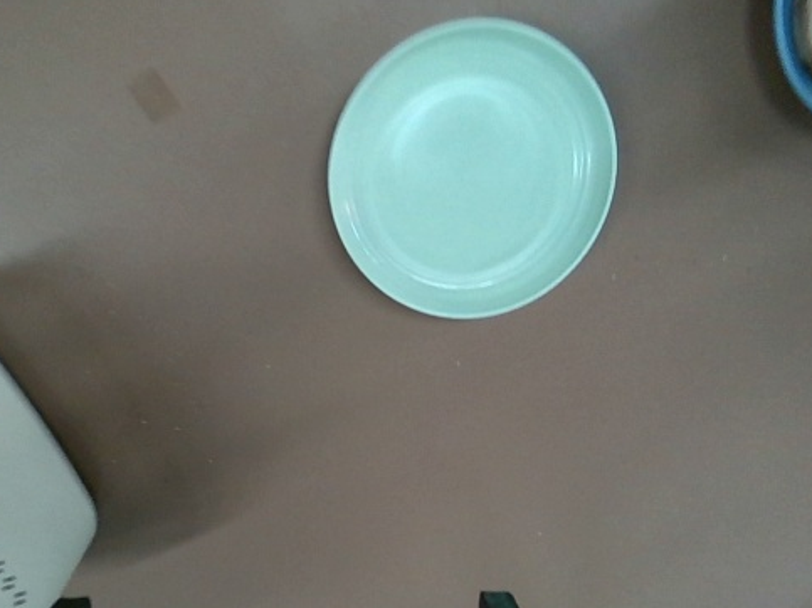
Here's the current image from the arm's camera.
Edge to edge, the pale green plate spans 19.9 centimeters.
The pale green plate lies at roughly 45.9 centimeters from the camera.
